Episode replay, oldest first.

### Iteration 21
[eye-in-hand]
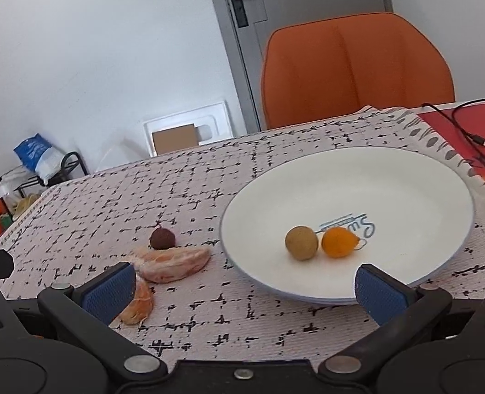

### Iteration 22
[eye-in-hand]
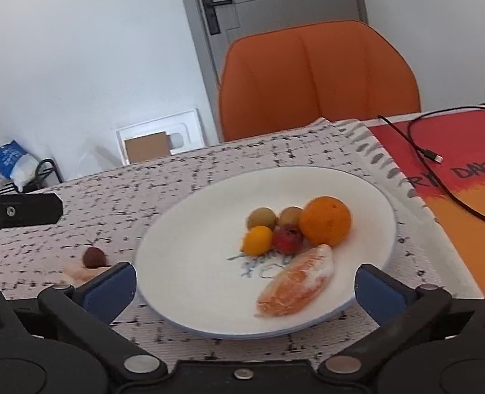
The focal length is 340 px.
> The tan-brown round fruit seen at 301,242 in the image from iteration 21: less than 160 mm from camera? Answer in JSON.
{"estimate": false}
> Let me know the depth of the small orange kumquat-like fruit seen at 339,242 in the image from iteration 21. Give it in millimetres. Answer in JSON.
{"estimate_mm": 253}
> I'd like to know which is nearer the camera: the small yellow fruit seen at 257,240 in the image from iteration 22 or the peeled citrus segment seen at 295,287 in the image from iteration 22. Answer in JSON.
{"estimate": "peeled citrus segment"}
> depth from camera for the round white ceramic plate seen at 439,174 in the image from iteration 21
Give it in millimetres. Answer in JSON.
{"estimate_mm": 267}
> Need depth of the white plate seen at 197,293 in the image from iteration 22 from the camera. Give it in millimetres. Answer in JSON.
{"estimate_mm": 262}
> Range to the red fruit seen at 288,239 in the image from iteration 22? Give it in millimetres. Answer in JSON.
{"estimate_mm": 270}
